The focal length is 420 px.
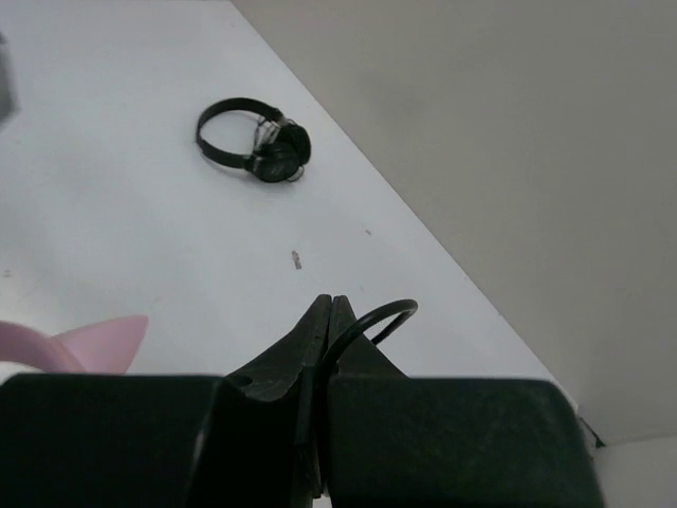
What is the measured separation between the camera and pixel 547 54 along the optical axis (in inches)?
23.09

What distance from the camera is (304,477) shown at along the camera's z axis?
6.8 cm

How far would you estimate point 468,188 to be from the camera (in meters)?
0.75

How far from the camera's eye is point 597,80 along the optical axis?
0.57 meters

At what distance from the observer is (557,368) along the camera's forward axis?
797 mm

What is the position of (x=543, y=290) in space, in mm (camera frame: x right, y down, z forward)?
(352, 71, 745)

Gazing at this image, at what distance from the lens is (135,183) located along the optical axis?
54.1cm

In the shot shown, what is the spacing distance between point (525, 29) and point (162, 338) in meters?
0.63

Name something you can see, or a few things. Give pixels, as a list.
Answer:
- cable (372,315)

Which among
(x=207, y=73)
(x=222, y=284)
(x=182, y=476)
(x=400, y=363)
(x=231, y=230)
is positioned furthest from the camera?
(x=207, y=73)

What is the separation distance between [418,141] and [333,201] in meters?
0.20

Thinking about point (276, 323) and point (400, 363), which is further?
point (400, 363)

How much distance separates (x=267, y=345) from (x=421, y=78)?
1.664 feet

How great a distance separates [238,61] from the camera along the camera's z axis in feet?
2.56

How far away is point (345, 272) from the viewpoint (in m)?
0.66

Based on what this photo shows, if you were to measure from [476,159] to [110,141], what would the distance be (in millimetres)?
563

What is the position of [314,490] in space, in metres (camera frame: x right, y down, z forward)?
(-0.006, 0.044, 0.076)

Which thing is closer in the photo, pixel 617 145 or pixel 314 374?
pixel 314 374
